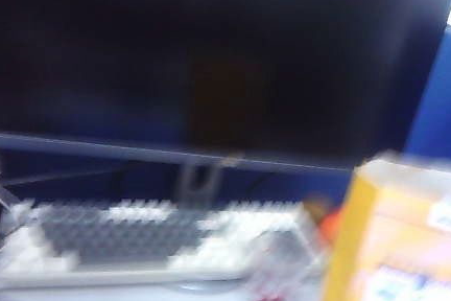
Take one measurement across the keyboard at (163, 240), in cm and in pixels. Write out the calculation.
Physical size: about 43.3 cm
Edge pixels: (4, 247), (316, 235)
Size in the image = sqrt((316 - 4)^2 + (247 - 235)^2) = 312 px
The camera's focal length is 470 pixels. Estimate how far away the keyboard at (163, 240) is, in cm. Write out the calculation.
Distance = focal length * physical size / size in the image = 470 * 43.3 / 312 = 65.2 cm
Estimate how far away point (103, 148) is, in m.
0.577
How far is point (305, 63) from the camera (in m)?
0.655
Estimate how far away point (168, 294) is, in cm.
61.0
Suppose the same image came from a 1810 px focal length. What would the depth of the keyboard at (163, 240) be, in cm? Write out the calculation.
Distance = focal length * physical size / size in the image = 1810 * 43.3 / 312 = 251.2 cm
